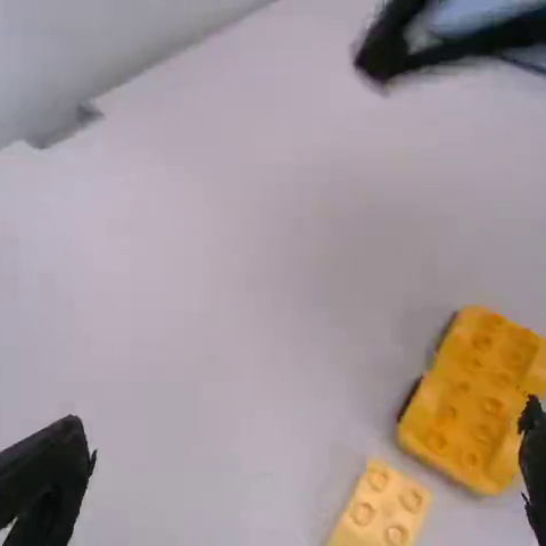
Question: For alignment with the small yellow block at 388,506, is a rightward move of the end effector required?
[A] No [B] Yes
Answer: B

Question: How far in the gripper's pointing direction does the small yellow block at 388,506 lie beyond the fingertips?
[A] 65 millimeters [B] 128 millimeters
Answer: A

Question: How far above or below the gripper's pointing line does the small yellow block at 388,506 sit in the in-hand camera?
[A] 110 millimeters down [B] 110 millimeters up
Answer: A

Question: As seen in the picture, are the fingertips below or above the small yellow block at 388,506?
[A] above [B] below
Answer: A

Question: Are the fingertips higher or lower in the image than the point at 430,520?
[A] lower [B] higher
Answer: B

